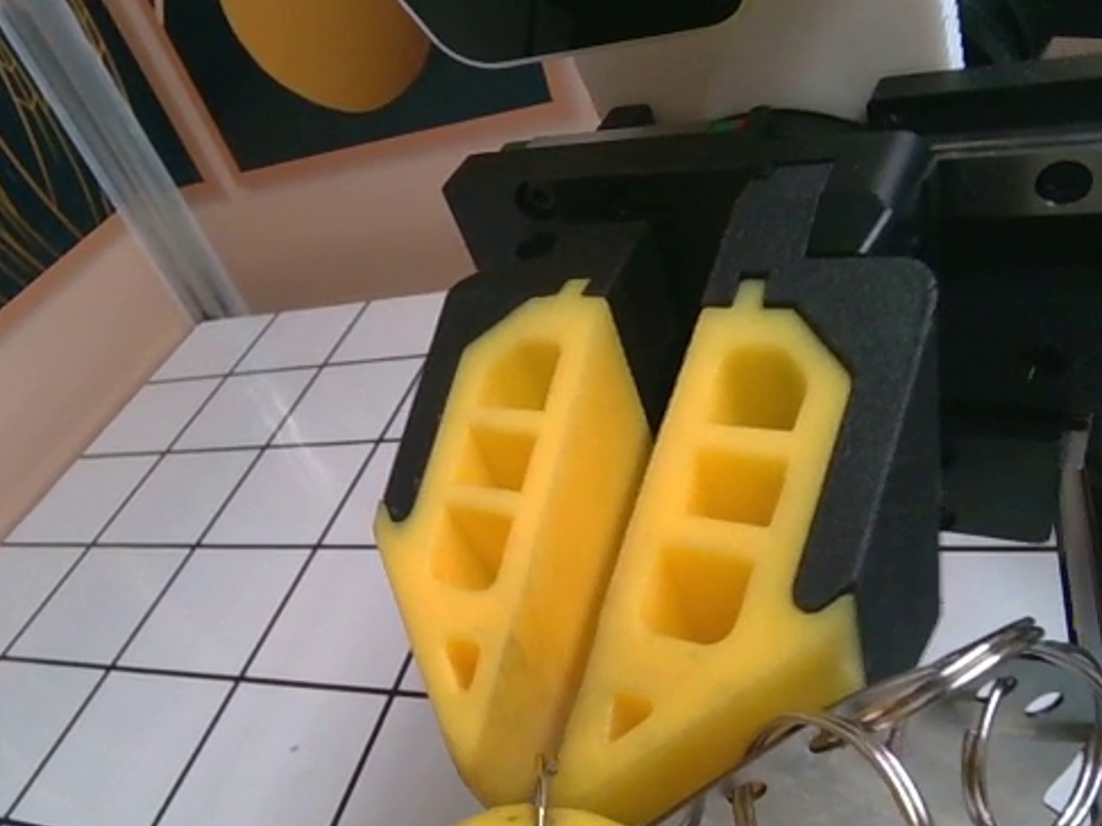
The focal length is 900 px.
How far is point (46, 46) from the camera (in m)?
0.742
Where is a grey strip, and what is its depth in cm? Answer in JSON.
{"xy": [46, 37], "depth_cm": 73.9}
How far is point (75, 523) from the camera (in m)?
0.668
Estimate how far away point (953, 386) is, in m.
0.130
